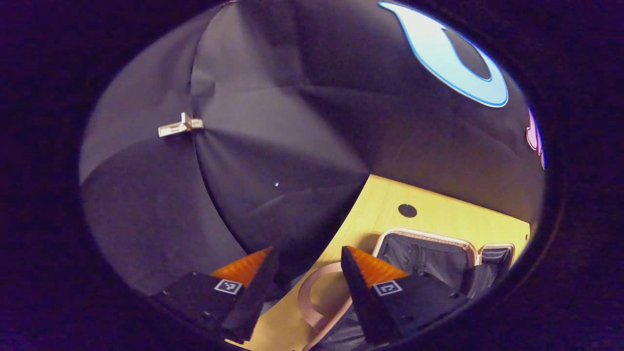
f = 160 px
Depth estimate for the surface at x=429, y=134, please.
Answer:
The depth is 224 mm.
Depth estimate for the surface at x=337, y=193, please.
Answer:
The depth is 371 mm.
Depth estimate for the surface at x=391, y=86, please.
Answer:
The depth is 193 mm.
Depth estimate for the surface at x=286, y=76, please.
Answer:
The depth is 243 mm.
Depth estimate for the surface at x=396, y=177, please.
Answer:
The depth is 338 mm.
